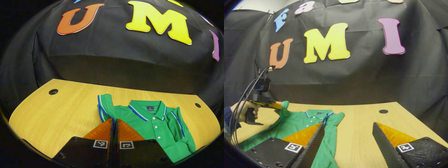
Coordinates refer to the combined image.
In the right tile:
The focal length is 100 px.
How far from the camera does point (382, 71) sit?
556 mm

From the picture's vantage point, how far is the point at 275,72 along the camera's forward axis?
775mm

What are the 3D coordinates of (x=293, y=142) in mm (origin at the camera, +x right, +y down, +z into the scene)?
(-53, 76, 86)

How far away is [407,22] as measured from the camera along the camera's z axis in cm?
42.8

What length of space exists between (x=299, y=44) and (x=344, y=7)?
0.534 m

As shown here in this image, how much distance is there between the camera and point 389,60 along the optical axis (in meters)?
0.525

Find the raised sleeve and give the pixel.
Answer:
(284, 107)

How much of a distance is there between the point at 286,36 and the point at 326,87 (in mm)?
688

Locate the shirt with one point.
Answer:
(323,158)

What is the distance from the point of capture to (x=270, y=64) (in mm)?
794

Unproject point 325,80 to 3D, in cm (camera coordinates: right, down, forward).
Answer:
(-7.0, -3.0, 66.5)

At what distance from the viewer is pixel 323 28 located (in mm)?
651

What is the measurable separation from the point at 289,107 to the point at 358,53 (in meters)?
0.662

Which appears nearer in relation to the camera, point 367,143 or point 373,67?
point 367,143

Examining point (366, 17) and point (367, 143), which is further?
point (366, 17)

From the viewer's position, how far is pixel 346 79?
62.6 centimetres

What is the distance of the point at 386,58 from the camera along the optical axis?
52.8cm

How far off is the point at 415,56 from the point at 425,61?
0.283 ft

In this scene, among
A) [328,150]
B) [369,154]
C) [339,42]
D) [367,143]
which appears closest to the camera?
[369,154]
